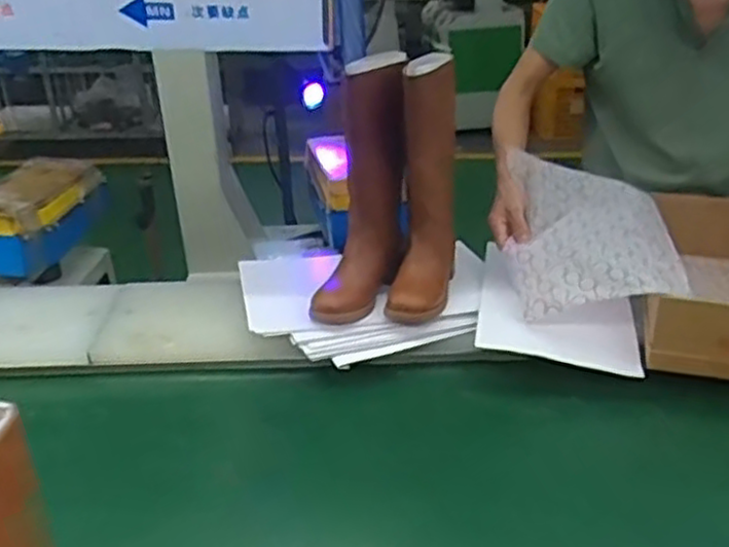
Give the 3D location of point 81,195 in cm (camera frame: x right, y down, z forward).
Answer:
(-61.5, -16.9, 169.9)

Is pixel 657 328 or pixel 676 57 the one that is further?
pixel 676 57

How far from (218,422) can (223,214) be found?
649 millimetres

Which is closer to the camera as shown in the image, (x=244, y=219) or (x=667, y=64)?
(x=667, y=64)

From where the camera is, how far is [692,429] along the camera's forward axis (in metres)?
1.137

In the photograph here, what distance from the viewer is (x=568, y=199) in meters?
1.407

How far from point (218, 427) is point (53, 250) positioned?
691 millimetres

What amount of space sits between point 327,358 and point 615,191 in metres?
0.638

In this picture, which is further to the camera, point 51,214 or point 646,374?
point 51,214

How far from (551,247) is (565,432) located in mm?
315

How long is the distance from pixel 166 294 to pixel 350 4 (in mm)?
645

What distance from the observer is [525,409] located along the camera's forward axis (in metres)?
1.183

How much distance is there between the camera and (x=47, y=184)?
163.6cm

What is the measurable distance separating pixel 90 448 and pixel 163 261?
1.543 meters

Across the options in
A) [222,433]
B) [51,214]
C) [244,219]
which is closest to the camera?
[222,433]

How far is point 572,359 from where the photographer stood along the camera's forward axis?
1228 millimetres

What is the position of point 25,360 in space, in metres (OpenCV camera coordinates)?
(-0.567, 0.145, 1.309)

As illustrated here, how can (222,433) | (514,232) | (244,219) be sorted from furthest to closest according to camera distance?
1. (244,219)
2. (514,232)
3. (222,433)

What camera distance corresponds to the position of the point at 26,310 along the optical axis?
1.432 m

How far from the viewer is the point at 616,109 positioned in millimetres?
1538

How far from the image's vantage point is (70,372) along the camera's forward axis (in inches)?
50.28

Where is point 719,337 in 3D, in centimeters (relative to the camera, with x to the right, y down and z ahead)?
(53.9, 9.8, 114.3)

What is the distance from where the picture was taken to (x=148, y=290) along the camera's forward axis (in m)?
1.471
